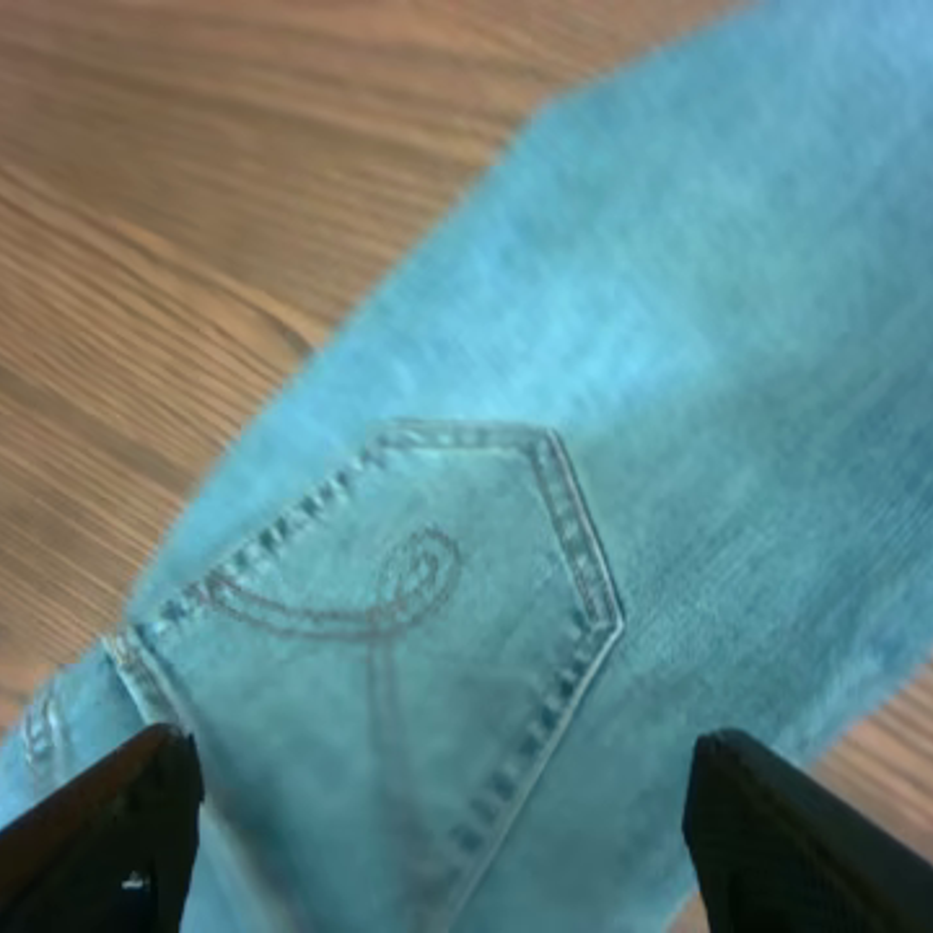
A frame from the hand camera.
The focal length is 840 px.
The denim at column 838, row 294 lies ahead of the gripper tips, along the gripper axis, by 177 millimeters.
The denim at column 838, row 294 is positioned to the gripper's right.
